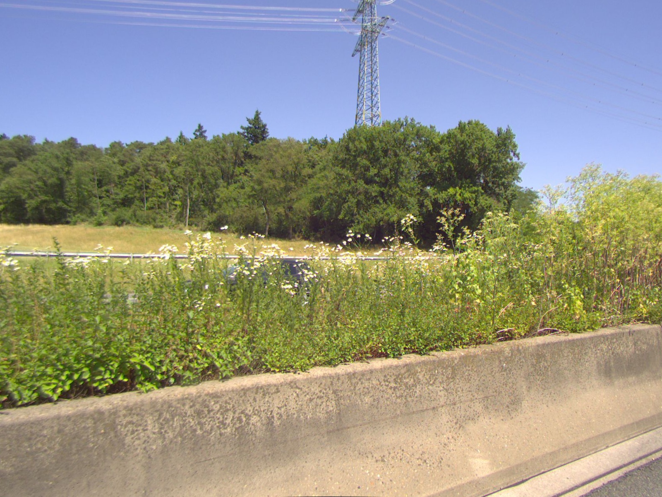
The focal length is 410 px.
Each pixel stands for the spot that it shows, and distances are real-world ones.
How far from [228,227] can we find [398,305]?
7495 centimetres

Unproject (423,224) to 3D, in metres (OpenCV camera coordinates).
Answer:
(15.64, -3.94, 69.15)

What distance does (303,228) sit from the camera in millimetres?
70095

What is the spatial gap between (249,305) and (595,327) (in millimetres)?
3229

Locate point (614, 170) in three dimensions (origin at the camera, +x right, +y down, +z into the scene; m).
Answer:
(3.70, -0.97, 5.29)

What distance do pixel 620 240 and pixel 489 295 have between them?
160 centimetres

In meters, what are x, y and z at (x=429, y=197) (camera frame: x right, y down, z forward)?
(13.22, -6.57, 54.70)

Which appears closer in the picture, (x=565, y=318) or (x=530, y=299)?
(x=565, y=318)

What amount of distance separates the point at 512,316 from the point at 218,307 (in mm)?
2619

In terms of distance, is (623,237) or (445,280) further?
(623,237)

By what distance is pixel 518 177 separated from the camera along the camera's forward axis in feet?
248

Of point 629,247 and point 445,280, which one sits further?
point 629,247

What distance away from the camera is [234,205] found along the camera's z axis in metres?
76.3

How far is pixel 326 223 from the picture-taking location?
2746 inches

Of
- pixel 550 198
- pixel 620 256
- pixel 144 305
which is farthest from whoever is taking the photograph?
pixel 620 256

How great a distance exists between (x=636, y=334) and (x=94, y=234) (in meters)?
78.4

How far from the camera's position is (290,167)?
7029cm

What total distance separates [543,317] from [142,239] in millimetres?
68962

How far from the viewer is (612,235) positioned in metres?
4.50

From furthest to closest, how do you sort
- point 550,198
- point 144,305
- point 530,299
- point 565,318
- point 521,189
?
point 521,189 > point 550,198 > point 530,299 > point 565,318 > point 144,305

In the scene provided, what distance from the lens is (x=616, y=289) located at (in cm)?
455

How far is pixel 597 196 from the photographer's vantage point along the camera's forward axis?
13.7 ft

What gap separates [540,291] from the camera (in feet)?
12.6
